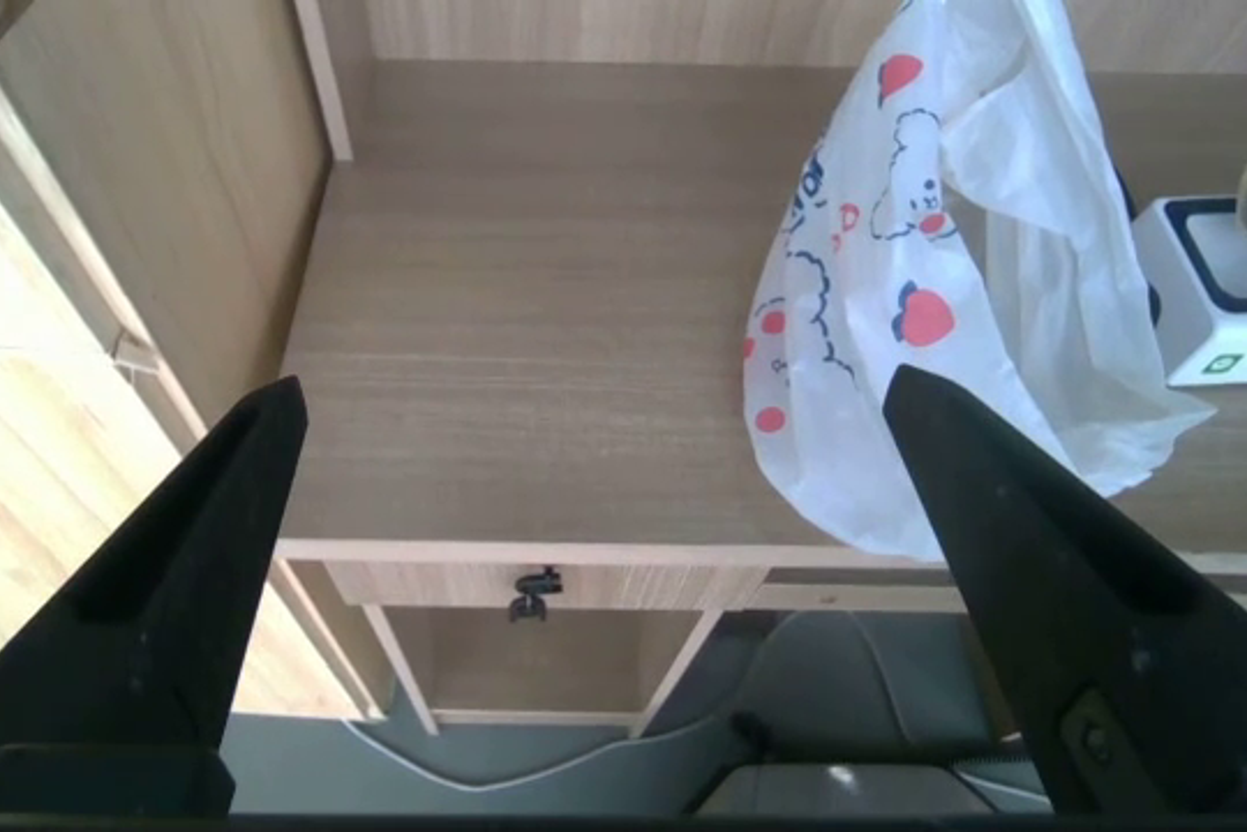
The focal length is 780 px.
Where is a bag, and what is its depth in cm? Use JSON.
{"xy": [961, 301], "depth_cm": 34.9}
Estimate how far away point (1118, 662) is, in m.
0.080
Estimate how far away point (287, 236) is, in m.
0.547
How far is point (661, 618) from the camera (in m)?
0.828
